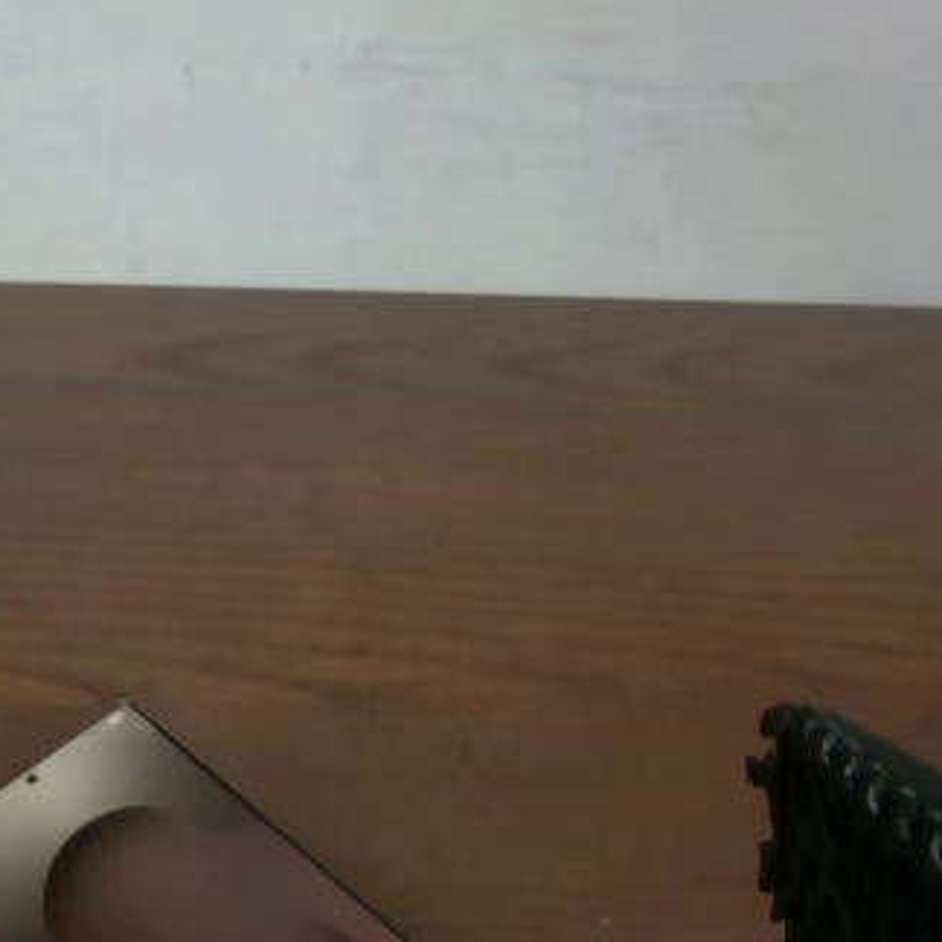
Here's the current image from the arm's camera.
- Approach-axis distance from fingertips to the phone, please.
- 10.5 cm
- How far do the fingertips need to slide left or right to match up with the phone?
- 6.1 cm left
